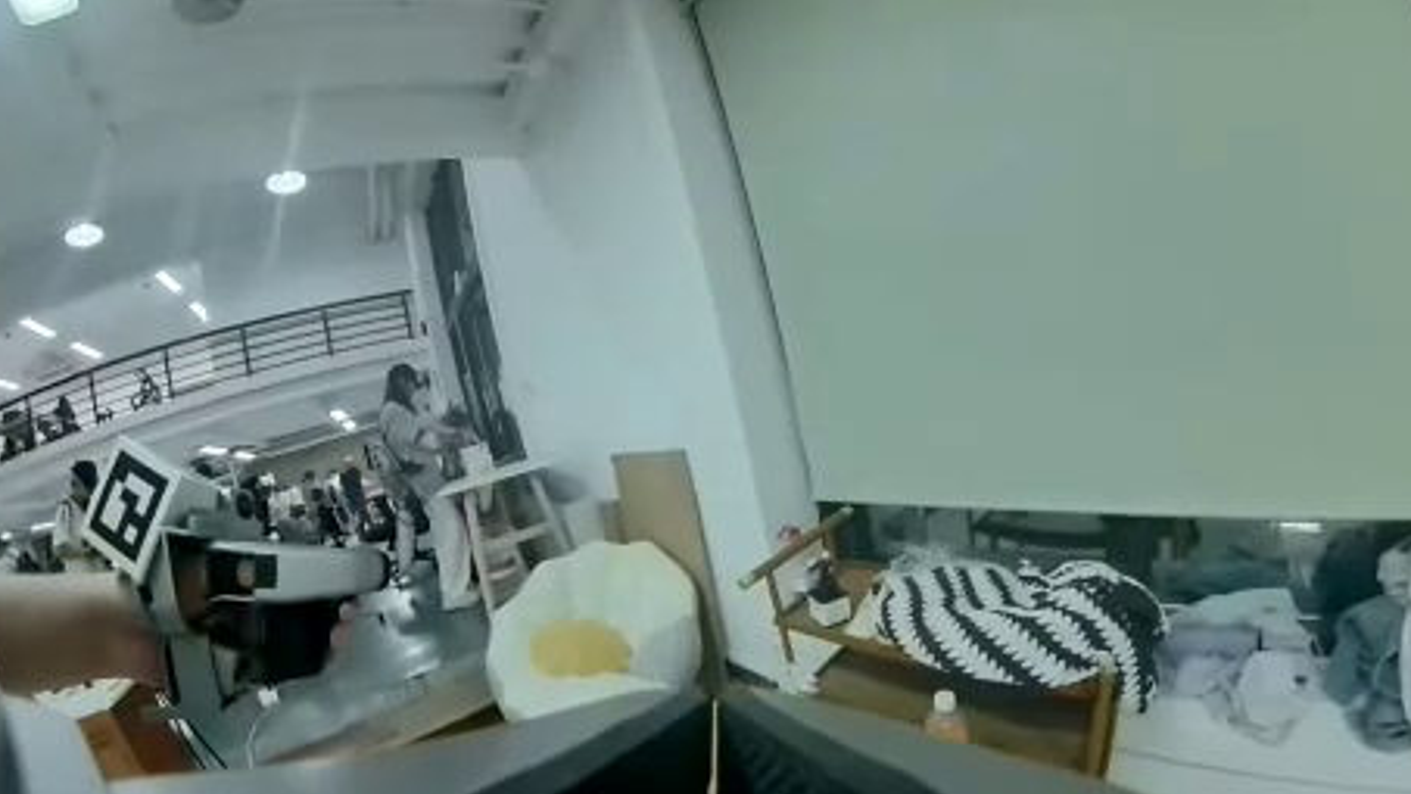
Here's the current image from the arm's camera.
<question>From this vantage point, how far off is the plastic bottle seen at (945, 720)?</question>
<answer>635 mm</answer>
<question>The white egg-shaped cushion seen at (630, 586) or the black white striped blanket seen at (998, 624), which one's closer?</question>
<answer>the black white striped blanket</answer>
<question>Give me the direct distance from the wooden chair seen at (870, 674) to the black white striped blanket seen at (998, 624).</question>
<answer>532 mm</answer>
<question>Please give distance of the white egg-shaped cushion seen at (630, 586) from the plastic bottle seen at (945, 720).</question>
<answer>1447 mm</answer>
